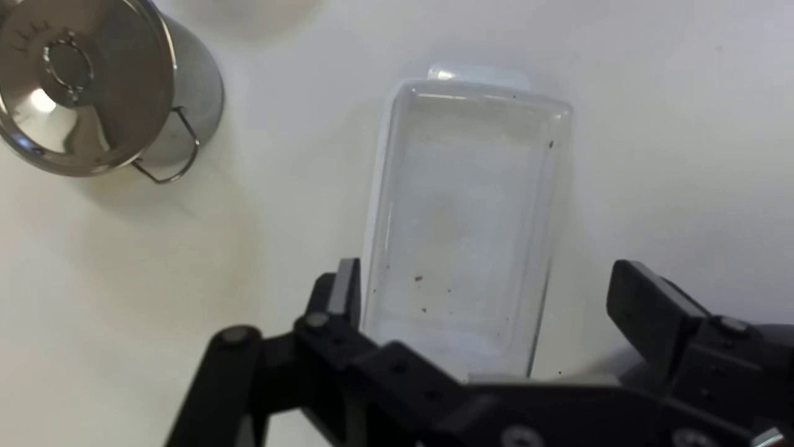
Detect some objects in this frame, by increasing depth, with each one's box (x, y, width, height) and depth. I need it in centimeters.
- stainless steel pot: [0, 0, 223, 184], 21.2 cm
- clear rectangular tray: [362, 79, 209, 301], 27.2 cm

